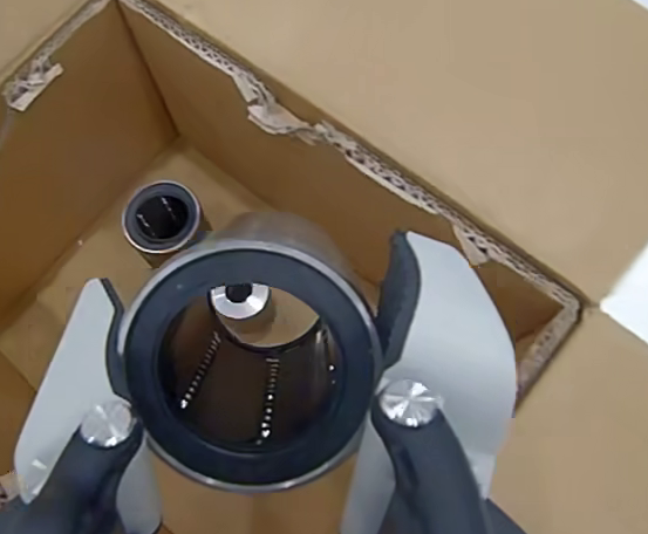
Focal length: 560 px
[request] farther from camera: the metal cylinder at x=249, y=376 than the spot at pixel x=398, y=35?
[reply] No.
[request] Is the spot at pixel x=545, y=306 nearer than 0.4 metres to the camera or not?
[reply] Yes.
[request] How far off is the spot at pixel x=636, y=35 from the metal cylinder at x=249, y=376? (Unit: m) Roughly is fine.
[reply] My estimate is 0.24 metres.
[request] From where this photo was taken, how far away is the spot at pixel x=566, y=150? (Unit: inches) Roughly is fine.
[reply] 10 inches or so.
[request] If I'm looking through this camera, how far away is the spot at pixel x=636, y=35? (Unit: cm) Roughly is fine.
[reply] Around 25 centimetres.
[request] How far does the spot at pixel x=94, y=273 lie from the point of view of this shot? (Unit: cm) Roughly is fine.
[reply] I'd say 41 centimetres.
